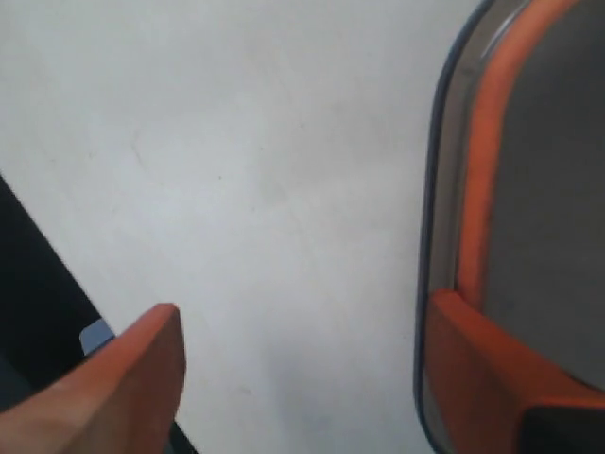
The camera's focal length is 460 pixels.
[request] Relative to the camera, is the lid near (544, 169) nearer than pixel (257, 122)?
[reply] Yes
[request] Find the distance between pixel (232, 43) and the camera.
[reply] 14.9 centimetres or so.
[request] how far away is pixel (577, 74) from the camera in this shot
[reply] The camera is 12.5 centimetres from pixel (577, 74).
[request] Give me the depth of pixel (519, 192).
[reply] It's 13.9 centimetres away.
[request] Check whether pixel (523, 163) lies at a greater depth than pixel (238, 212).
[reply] No
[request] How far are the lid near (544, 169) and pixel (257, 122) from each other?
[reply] Close to 9.0 centimetres.
